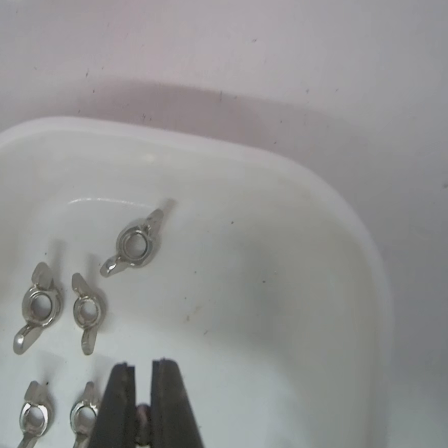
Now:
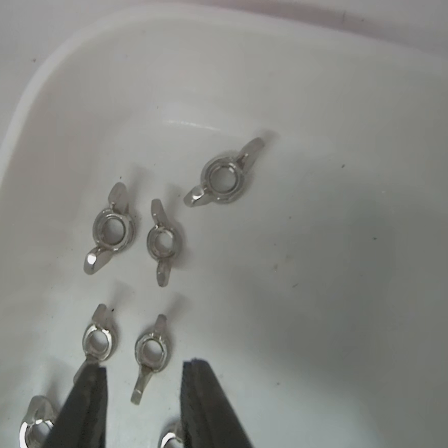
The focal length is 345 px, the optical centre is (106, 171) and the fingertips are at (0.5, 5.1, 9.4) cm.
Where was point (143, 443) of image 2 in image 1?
out of view
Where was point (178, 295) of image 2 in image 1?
[105, 358]
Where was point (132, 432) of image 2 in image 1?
out of view
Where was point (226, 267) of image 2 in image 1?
[147, 323]
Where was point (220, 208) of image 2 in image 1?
[136, 271]
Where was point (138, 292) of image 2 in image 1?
[69, 361]
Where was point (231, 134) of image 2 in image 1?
[138, 205]
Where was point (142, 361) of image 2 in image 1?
[77, 429]
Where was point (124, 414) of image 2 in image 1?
out of view
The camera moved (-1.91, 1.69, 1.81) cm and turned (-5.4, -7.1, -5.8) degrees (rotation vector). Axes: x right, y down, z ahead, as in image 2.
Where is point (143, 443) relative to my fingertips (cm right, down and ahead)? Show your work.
In image 1: out of view, so can't triangulate
Depth by eye ≈ 13.0 cm
Right of the camera ≈ 1.4 cm
Down from the camera ≈ 9.6 cm
Offset = (right, down, depth) - fingertips = (1.4, 9.6, 13.0) - (0.5, 5.1, 9.4) = (0.9, 4.5, 3.6) cm
Is that point where the fingertips would close? no
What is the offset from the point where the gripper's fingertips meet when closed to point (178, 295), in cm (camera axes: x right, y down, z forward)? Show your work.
In image 1: (105, 358)
Lens distortion: small
Corrected for the turn = (105, 358) rotated by (5.4, 7.1, 5.8) degrees = (130, 320)
Disparity in x = 130 - 178 = -48 px
Pixels from centre = 130 - 106 = 24 px
Depth = (focal length × move right - pixels from centre × move ahead) / disparity = (345 × (-1.91) - 24 × 1.81) / (-48) = (-658.95 - 43.44) / (-48) = -702.39 / (-48) = 14.6 cm
Right of the camera ≈ 3.1 cm
Down from the camera ≈ 4.9 cm
Offset = (right, down, depth) - fingertips = (3.1, 4.9, 14.6) - (0.5, 5.1, 9.4) = (2.6, -0.2, 5.2) cm
Is that point where the fingertips would close? no
